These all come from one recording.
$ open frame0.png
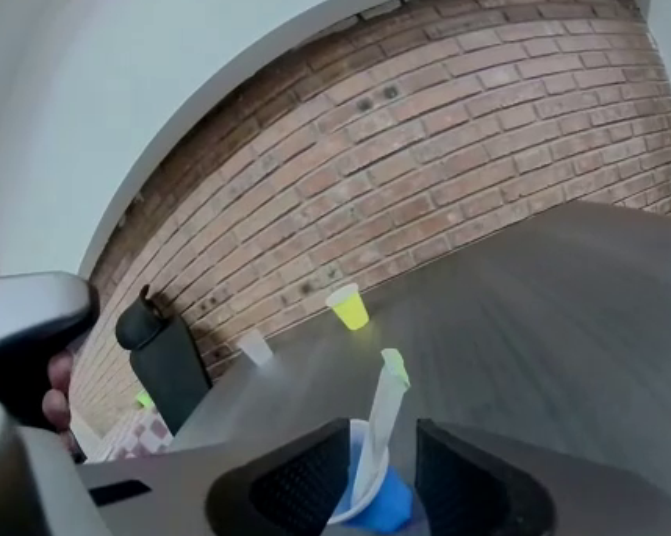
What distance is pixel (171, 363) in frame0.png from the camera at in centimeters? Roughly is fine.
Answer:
70
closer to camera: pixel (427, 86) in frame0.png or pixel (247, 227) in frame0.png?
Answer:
pixel (427, 86) in frame0.png
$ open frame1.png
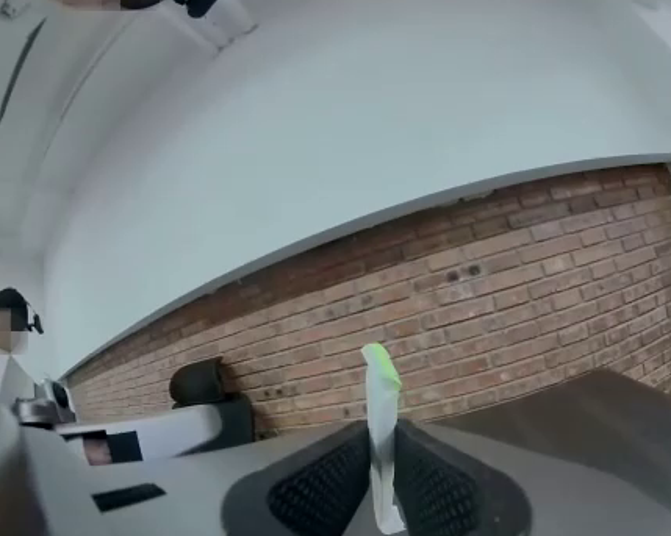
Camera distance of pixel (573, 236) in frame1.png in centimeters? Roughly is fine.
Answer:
51
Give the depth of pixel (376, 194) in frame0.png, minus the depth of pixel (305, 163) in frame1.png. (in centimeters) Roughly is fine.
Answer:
-15
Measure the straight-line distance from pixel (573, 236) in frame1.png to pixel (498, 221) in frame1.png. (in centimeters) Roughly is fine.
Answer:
26
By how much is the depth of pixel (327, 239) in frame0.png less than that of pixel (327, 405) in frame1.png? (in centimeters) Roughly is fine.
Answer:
10
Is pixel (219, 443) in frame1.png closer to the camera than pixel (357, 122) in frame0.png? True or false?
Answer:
false
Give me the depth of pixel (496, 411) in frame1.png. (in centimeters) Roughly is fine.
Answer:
49
